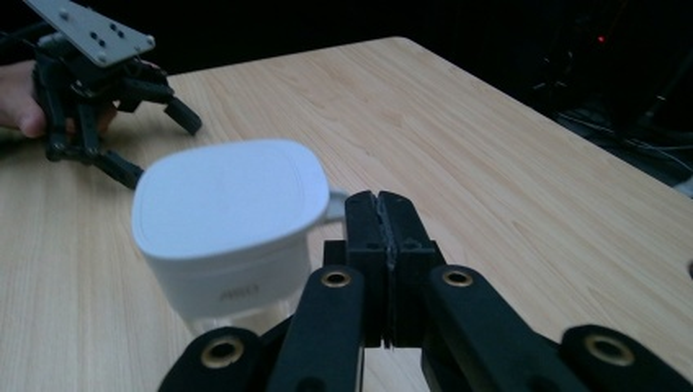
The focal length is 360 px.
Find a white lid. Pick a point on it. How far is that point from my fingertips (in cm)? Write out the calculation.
Where the fingertips would meet: pixel (374, 216), depth ≈ 11.2 cm
White lid: pixel (232, 196), depth ≈ 16.2 cm
Forward = object depth − fingertip depth = 16.2 − 11.2 = 5.0 cm
Right of the fingertips ≈ -6.0 cm
Down from the fingertips ≈ -0.6 cm
Straight-line distance = √(forward² + right² + down²) = √(5.0² + (-6.0)² + (-0.6)²) = 7.8 cm
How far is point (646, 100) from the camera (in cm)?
157.4
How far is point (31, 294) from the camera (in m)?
0.247
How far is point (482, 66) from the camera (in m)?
1.610
